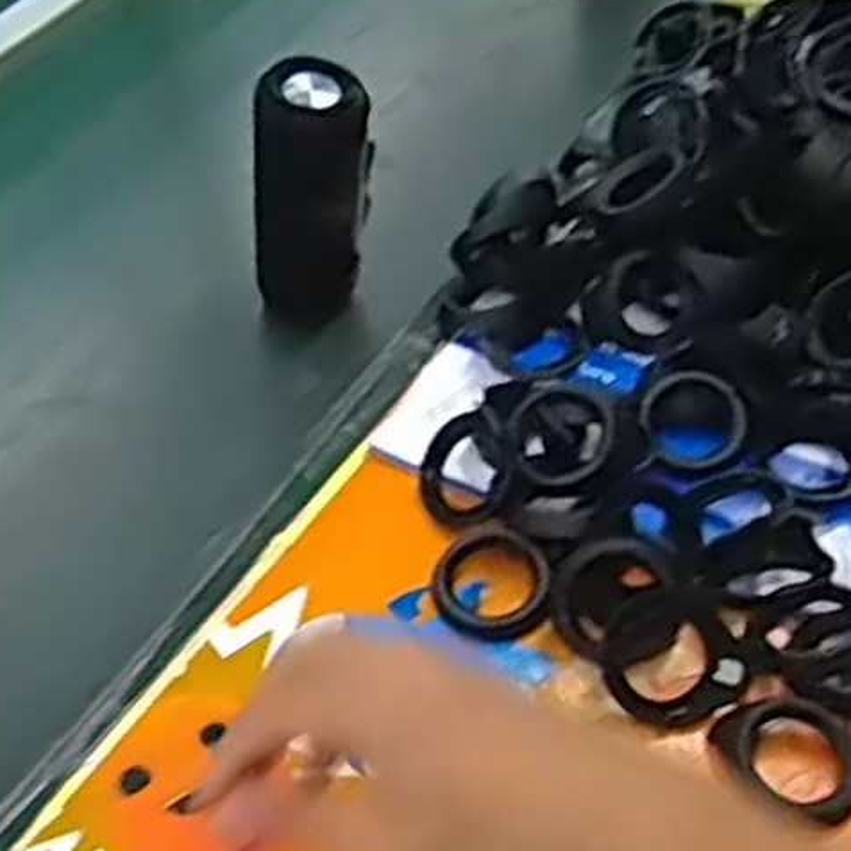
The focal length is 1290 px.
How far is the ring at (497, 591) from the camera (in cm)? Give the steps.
Edge pixels: (429, 585), (551, 584)
Actual size ≈ 6.1 cm
Size in the image = √((551 − 429)² + (585 − 584)²) = 122 px
Depth = focal length × actual size ÷ size in the image = 1290 × 6.1 ÷ 122 = 64.5 cm
